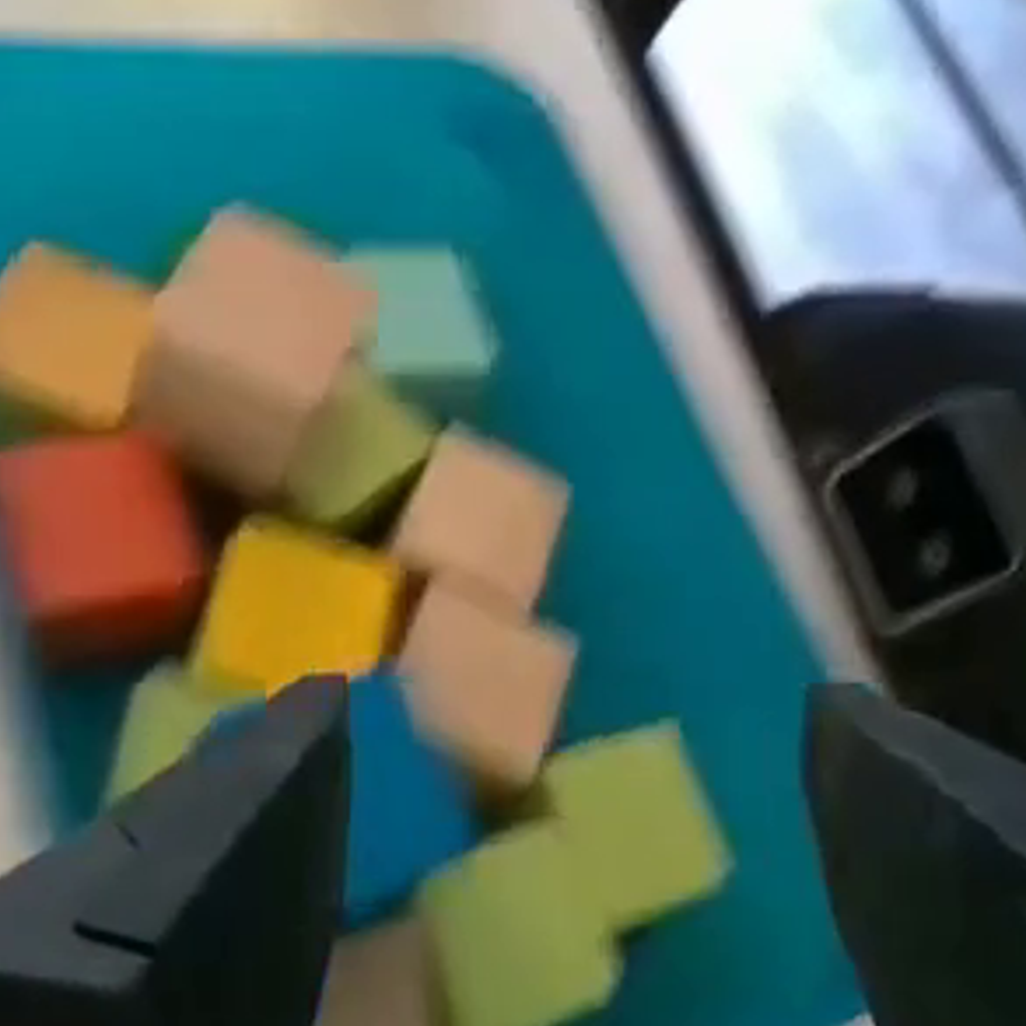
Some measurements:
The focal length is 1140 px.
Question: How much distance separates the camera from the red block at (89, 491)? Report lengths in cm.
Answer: around 19.4 centimetres

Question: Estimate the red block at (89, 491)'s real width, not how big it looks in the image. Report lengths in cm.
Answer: around 3.1 centimetres

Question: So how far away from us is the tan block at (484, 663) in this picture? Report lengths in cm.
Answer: around 21.1 centimetres

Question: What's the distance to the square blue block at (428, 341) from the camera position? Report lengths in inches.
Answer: around 9.3 inches

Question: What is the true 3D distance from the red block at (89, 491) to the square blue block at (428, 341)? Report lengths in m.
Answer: around 0.079 metres

